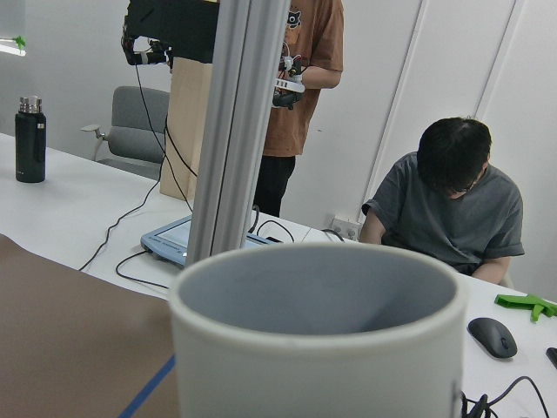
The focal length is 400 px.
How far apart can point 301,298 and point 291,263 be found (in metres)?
0.01

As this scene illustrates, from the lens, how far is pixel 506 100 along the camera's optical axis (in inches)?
80.07

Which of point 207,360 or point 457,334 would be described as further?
point 457,334

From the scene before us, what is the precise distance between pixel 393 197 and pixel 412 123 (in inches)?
35.94

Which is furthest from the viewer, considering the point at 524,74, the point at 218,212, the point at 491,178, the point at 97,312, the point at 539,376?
the point at 524,74

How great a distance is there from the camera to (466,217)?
137.2cm

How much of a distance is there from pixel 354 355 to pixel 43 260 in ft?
1.99

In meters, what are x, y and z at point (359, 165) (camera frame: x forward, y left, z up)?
(2.326, -0.459, 0.242)

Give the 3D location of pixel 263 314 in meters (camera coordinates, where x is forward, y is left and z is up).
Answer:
(0.154, 0.006, -0.041)

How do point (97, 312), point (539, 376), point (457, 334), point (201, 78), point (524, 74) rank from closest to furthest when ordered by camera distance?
point (457, 334) → point (97, 312) → point (539, 376) → point (201, 78) → point (524, 74)

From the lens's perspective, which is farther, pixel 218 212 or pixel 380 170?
pixel 380 170

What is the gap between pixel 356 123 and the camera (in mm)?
2261

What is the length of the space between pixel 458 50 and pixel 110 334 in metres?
2.13

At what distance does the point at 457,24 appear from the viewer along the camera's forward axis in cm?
199.6

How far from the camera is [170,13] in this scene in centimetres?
105.2

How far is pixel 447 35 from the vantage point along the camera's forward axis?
202.1cm

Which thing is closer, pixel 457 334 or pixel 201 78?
pixel 457 334

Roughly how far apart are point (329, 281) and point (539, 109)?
2.31 metres

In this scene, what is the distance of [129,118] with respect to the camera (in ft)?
7.82

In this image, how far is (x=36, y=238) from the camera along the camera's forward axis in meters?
0.83

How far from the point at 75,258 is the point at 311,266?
2.512ft

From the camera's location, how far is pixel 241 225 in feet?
1.48

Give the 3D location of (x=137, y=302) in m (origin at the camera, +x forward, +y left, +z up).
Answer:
(0.534, 0.188, -0.126)
